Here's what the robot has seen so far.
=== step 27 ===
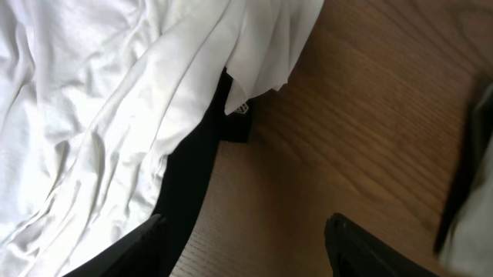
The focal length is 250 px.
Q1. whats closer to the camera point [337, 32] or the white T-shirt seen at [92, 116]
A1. white T-shirt seen at [92, 116]

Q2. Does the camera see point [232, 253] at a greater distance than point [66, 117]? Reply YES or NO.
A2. YES

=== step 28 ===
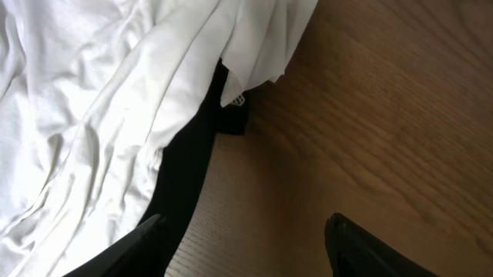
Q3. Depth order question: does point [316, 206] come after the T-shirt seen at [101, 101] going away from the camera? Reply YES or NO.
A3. YES

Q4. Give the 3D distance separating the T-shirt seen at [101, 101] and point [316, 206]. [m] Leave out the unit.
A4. 0.225

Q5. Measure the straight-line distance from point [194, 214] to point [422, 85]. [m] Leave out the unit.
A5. 0.290

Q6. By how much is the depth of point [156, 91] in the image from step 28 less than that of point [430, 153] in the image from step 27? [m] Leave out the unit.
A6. 0.078

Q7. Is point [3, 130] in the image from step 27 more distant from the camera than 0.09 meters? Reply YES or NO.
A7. YES

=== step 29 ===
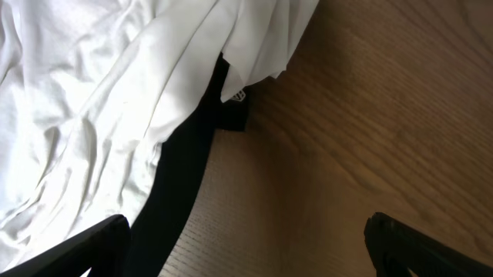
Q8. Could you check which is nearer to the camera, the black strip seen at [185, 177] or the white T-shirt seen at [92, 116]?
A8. white T-shirt

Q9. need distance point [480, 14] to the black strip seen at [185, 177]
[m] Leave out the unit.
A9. 0.386

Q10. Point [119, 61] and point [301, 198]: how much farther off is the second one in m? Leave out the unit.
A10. 0.060

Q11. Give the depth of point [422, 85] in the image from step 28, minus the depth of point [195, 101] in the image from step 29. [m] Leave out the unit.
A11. 0.066

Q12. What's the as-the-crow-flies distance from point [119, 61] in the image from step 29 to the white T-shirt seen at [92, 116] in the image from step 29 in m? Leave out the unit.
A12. 0.049

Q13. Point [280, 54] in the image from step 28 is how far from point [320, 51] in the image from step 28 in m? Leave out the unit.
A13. 0.053

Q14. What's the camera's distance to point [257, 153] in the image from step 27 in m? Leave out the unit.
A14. 0.257

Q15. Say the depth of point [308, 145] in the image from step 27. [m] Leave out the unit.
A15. 0.266

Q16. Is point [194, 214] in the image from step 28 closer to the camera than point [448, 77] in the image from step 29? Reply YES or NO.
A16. YES

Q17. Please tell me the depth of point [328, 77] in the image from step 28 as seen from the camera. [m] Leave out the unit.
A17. 0.267

